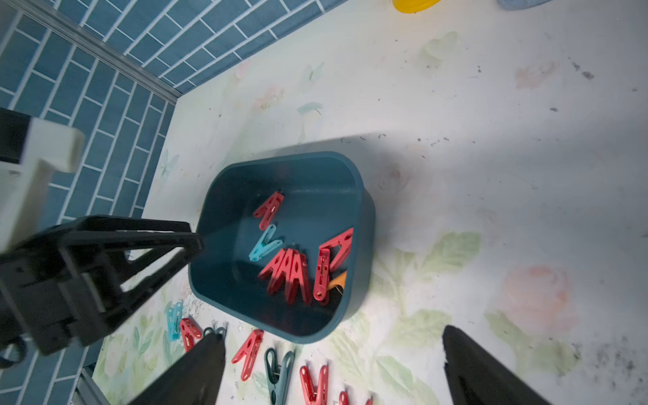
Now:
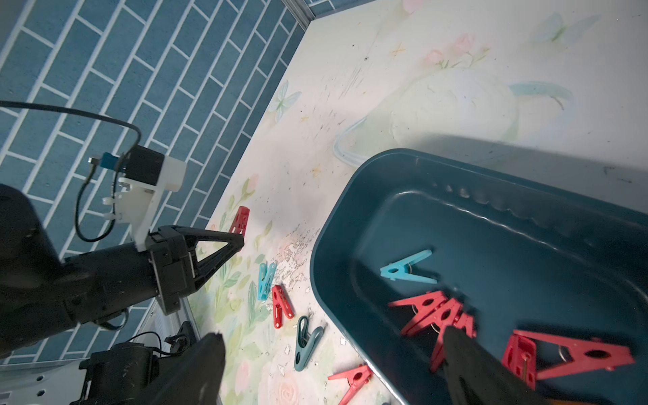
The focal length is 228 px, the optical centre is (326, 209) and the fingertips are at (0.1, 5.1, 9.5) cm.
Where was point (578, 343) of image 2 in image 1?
[342, 235]
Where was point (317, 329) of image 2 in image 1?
[219, 329]
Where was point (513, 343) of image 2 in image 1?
[318, 255]
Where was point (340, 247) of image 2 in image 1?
[218, 256]
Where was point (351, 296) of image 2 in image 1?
[237, 288]
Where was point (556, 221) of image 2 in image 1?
[329, 174]
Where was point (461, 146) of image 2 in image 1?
[281, 152]
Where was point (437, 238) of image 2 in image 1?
[278, 216]
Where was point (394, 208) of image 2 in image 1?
[252, 212]
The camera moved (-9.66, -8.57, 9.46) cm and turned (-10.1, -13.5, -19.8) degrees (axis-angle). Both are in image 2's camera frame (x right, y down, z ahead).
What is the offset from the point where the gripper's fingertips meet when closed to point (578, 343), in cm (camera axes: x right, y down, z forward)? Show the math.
Match in image 1: (342, 235)
Lens distortion: small
Without the rotation = (342, 235) rotated by (10.1, 13.5, 19.8) degrees = (393, 209)
Disparity in x = 393 - 578 = -185 px
Pixels from centre = 393 - 326 = 67 px
Depth = (focal length · move right - pixels from centre · move ahead) / disparity = (228 · (-9.66) - 67 · 9.46) / (-185) = (-2202.48 - 633.82) / (-185) = -2836.3 / (-185) = 15.3 cm
Right of the camera ≈ 17.0 cm
Down from the camera ≈ 8.4 cm
From the fingertips = (right, down, depth) - fingertips = (17.0, 8.4, 15.3) - (0.1, 5.1, 9.5) = (16.9, 3.3, 5.8) cm
Would closing now pinch that exact spot? no
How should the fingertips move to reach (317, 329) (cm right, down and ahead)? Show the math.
Match in image 1: (219, 329)
Lens distortion: small
Without the rotation = (219, 329) rotated by (10.1, 13.5, 19.8) degrees = (260, 246)
Disparity in y = 246 - 329 = -83 px
Pixels from centre = 246 - 209 = 37 px
Depth = (focal length · move down - pixels from centre · move ahead) / disparity = (228 · (-8.57) - 37 · 9.46) / (-83) = (-1953.96 - 350.02) / (-83) = -2303.98 / (-83) = 27.8 cm
Right of the camera ≈ -1.1 cm
Down from the camera ≈ 13.6 cm
From the fingertips = (right, down, depth) - fingertips = (-1.1, 13.6, 27.8) - (0.1, 5.1, 9.5) = (-1.2, 8.5, 18.3) cm
Would closing now pinch that exact spot? no
